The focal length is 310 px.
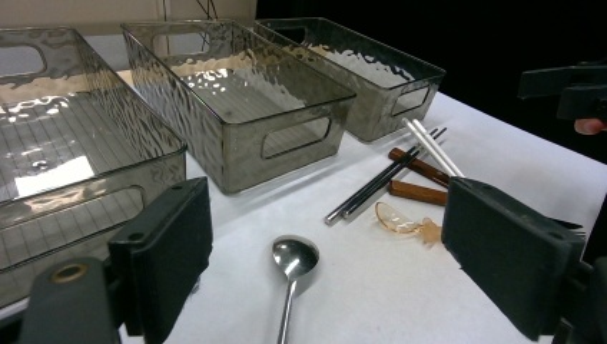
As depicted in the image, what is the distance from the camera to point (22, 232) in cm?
21.8

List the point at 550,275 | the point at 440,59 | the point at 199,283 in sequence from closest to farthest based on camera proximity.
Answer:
the point at 550,275 → the point at 199,283 → the point at 440,59

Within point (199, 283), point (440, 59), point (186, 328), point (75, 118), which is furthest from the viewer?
point (440, 59)

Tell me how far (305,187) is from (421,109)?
0.791 feet

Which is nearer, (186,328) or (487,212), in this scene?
(487,212)

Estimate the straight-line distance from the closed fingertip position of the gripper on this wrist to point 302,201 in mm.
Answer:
184

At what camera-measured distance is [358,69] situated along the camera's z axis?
0.54 meters

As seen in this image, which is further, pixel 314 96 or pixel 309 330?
pixel 314 96

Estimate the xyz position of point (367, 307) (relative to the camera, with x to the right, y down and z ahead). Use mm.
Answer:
(47, 97, 220)

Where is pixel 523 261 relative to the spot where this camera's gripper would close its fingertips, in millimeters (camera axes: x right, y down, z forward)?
(38, 13, -45)

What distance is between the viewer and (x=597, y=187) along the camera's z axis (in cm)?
41.0

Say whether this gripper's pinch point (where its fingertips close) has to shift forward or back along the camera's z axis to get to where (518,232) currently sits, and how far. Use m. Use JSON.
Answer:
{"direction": "back", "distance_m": 0.044}

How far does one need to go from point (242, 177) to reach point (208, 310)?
11.6cm

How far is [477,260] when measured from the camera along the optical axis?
0.267ft

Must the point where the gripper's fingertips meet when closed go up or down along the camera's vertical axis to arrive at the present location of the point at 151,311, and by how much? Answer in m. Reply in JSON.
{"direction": "down", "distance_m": 0.022}

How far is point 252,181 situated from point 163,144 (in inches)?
3.40

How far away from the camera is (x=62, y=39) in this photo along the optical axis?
1.077 ft

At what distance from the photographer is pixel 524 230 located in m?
0.07

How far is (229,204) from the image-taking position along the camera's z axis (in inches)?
10.86

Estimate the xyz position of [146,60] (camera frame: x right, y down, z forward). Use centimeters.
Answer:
(-16.9, -12.0, 33.5)

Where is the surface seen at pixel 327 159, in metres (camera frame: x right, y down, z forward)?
(0.029, -0.013, 0.354)

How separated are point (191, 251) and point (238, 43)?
44.5 centimetres

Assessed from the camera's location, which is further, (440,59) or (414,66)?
(440,59)

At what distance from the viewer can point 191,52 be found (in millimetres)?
447

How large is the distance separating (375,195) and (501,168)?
208mm

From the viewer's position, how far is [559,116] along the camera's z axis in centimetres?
24.1

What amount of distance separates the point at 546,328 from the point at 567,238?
20 millimetres
